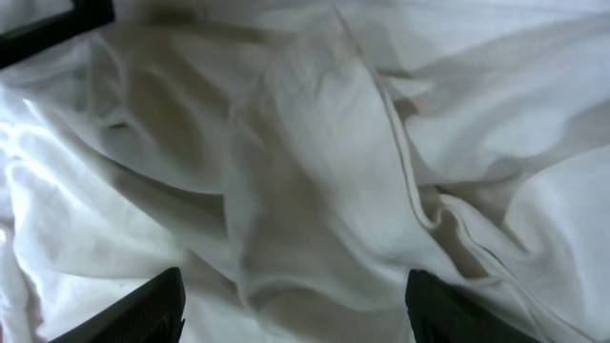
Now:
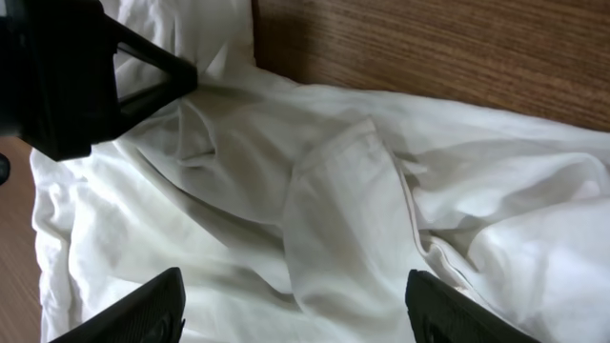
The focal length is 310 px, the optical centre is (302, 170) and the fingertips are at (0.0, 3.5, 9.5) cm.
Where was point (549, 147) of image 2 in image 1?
out of view
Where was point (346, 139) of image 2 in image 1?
[299, 51]
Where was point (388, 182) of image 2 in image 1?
[366, 112]
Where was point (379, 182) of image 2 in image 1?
[353, 113]
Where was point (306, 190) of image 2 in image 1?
[248, 138]
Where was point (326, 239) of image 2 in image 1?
[282, 208]
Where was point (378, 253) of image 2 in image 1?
[356, 225]
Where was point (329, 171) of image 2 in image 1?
[279, 107]
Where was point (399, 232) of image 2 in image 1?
[387, 190]
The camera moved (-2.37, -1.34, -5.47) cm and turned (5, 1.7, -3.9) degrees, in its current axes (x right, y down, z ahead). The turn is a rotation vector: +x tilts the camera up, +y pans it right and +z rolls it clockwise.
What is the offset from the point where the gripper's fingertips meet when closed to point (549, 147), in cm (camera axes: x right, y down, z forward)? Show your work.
In image 1: out of view, so can't triangulate
Depth by eye: about 13.6 cm
Right of the camera: about 11.0 cm
Down from the camera: about -1.0 cm
From the fingertips = (right, down, depth) - fingertips = (11.0, -1.0, 13.6) - (0.0, 3.5, 9.5) = (11.0, -4.5, 4.1) cm
Is that point where the fingertips would close? no
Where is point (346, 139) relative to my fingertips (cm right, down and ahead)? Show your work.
In image 1: (299, 51)
Lens distortion: small
Without the rotation = (299, 51) rotated by (-5, -1.7, 3.9) degrees = (297, 81)
Shift in y = 81 - 139 = -58 px
Pixels from centre = 81 - 170 = -89 px
Depth = (focal length * move down - pixels from centre * move ahead) / shift = (310 * (-1.34) - (-89) * (-5.47)) / (-58) = (-415.4 - 486.83) / (-58) = -902.23 / (-58) = 15.6 cm
Right of the camera = (x - centre x) * depth / focal length = (346 - 302) * 15.6 / 310 = 2.2 cm
Down from the camera = (y - centre y) * depth / focal length = (139 - 170) * 15.6 / 310 = -1.6 cm
From the fingertips = (right, down, depth) - fingertips = (2.2, -1.6, 15.6) - (0.0, 3.5, 9.5) = (2.2, -5.1, 6.1) cm
Is that point where the fingertips would close? no
